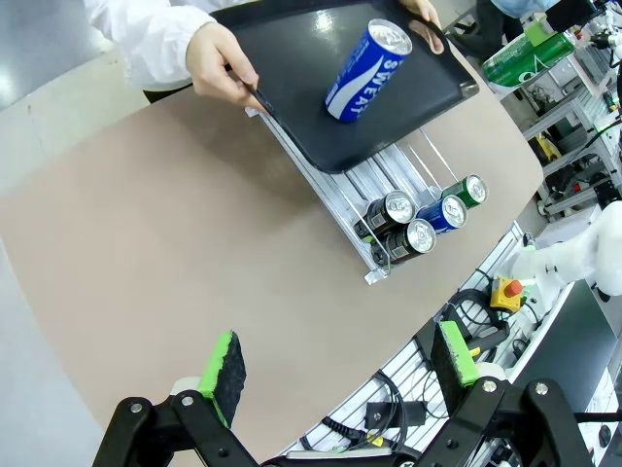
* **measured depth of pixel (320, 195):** 0.597 m.
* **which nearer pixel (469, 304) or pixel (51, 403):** Pixel (469, 304).
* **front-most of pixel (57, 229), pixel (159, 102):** Pixel (57, 229).
